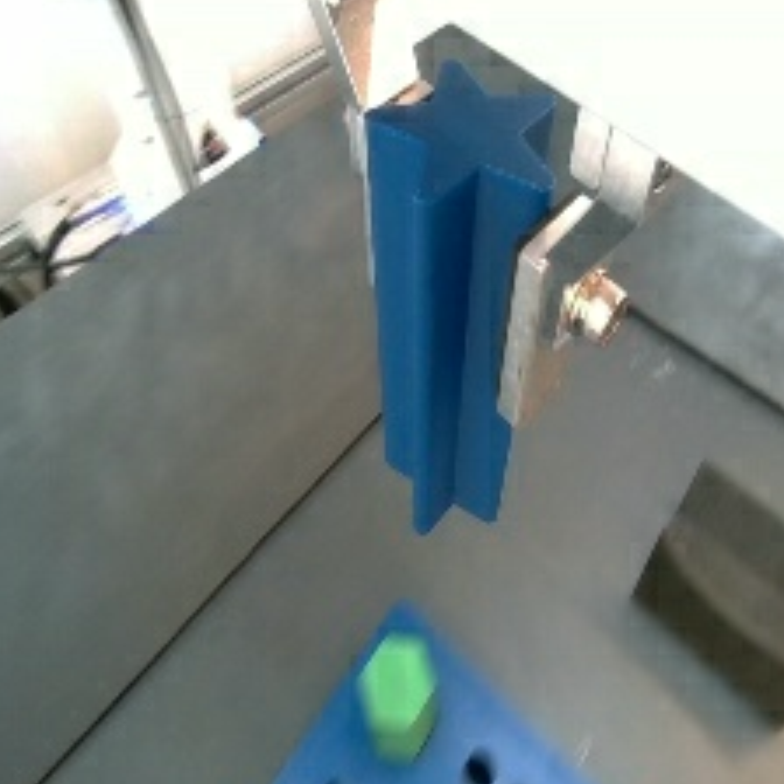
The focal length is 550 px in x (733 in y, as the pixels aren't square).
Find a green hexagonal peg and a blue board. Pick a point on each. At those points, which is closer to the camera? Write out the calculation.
Green hexagonal peg: at (397, 687), depth ~ 30.9 cm
Blue board: at (481, 771), depth ~ 35.0 cm
Compare the depths: 30.9 < 35.0
Closer: green hexagonal peg
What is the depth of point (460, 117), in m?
0.125
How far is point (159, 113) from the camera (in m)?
0.495
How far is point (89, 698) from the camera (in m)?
0.393
